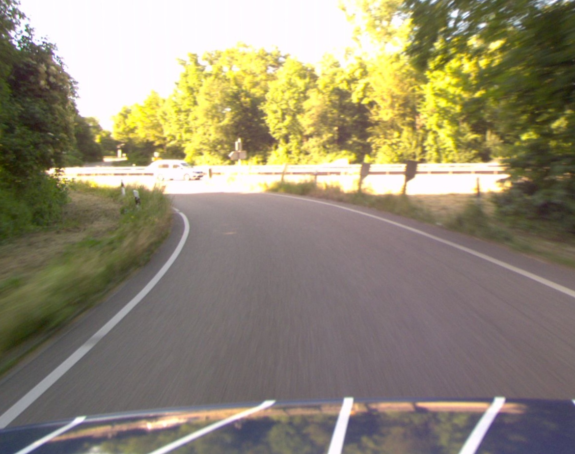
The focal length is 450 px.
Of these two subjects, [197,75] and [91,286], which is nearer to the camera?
[91,286]

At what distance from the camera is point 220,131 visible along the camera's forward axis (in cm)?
7054

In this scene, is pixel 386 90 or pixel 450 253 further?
pixel 386 90

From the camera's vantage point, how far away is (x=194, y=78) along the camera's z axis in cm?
7982

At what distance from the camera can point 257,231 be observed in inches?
474

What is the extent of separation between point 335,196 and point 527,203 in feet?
26.7

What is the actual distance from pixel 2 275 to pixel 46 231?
591cm

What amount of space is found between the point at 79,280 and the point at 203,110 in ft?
224

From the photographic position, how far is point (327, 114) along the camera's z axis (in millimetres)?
70224

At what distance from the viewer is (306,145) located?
68.2 meters

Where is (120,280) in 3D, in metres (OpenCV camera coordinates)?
(-2.53, 0.79, 7.62)

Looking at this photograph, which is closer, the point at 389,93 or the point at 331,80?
the point at 389,93

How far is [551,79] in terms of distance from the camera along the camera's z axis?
757 cm

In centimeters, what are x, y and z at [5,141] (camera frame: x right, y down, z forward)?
(-782, -251, 1376)

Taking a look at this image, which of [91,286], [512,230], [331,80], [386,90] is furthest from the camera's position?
[331,80]

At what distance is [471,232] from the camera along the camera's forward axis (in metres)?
8.33

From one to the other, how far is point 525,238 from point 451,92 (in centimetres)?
4740

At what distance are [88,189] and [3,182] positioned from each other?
16.8 metres

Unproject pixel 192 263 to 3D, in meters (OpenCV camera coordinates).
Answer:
(-1.69, 0.63, 8.86)

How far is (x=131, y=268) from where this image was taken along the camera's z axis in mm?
8138

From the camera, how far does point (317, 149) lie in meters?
64.9

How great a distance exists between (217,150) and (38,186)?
6213 centimetres

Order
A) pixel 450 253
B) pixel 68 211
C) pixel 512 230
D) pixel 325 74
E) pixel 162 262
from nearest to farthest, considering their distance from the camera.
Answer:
pixel 450 253, pixel 162 262, pixel 512 230, pixel 68 211, pixel 325 74
